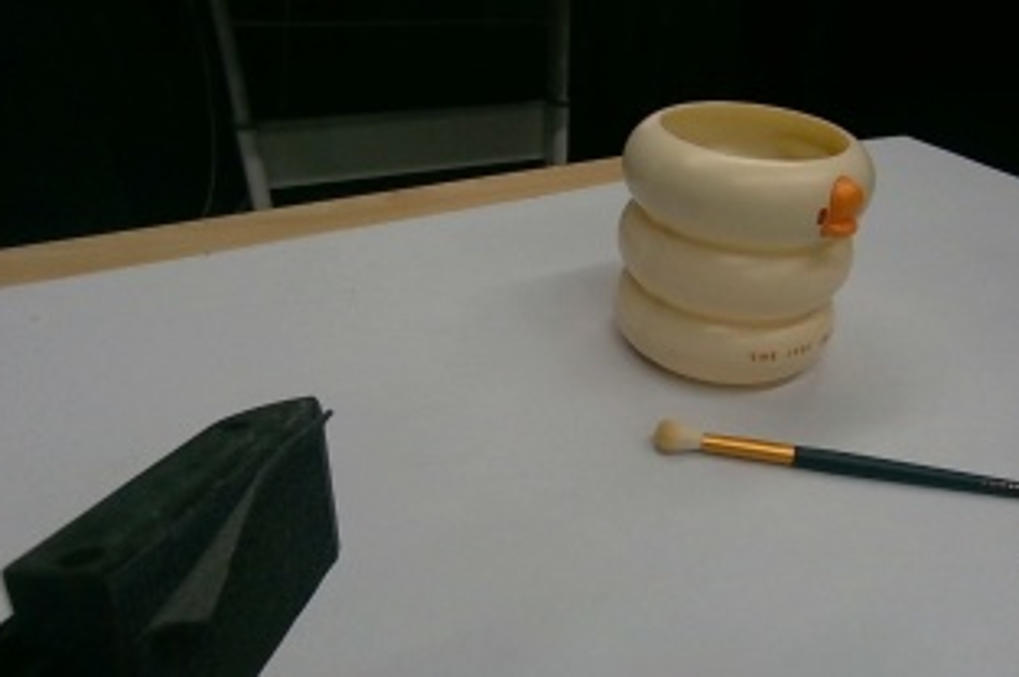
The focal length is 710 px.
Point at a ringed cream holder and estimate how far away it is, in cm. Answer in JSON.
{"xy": [750, 177], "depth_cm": 25.6}
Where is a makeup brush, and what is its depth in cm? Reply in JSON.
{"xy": [678, 437], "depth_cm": 27.3}
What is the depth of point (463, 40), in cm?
162.9
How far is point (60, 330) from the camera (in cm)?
31.3
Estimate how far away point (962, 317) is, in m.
0.38
